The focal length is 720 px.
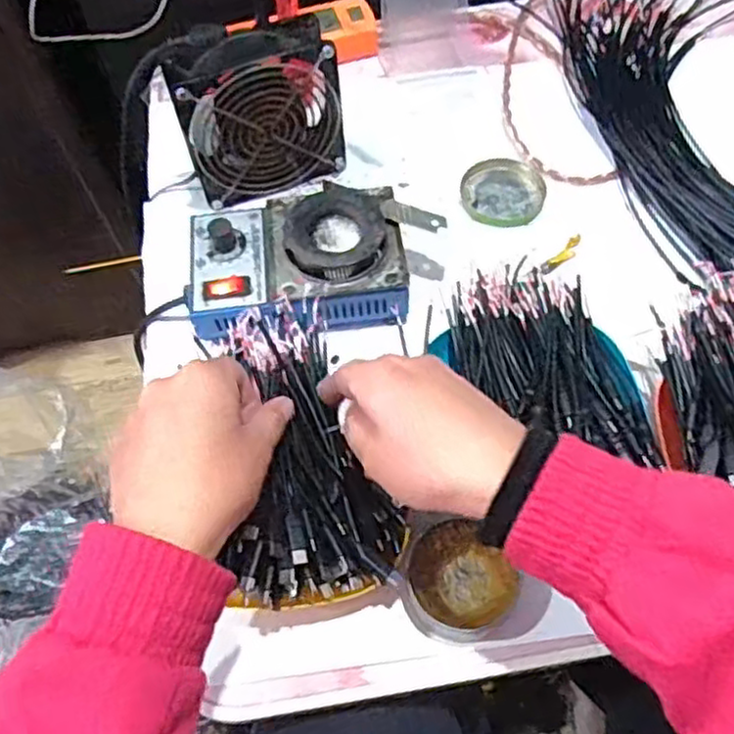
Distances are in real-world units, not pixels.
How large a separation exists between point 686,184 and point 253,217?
1.082 feet

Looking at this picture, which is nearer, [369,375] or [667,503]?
[667,503]

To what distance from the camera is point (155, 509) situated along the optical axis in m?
0.30

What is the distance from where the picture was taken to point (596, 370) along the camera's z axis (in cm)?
44.2

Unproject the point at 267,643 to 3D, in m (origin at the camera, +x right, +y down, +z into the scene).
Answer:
(-0.057, 0.158, 0.411)

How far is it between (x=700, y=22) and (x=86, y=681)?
70.6cm

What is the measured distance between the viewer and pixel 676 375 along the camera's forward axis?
0.44m

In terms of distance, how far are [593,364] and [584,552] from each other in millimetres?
186

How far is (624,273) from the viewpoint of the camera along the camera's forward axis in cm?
52.6

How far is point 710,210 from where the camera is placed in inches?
21.06

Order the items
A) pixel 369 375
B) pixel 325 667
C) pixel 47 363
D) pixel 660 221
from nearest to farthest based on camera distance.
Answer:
pixel 369 375
pixel 325 667
pixel 660 221
pixel 47 363

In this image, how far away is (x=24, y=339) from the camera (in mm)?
1040

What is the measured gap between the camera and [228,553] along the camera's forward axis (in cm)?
38.1

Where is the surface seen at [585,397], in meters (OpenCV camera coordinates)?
(0.130, 0.018, 0.426)

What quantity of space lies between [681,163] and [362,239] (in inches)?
10.66

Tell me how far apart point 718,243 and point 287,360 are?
1.074 ft

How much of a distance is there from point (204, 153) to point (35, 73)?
0.29 meters

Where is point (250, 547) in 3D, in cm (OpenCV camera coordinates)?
(-6.2, 9.5, 37.9)

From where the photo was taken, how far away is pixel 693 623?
262mm

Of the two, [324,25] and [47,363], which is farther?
[47,363]

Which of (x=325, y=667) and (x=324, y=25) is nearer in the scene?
(x=325, y=667)

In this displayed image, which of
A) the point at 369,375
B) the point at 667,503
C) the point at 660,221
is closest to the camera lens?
the point at 667,503

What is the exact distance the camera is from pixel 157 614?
282 mm
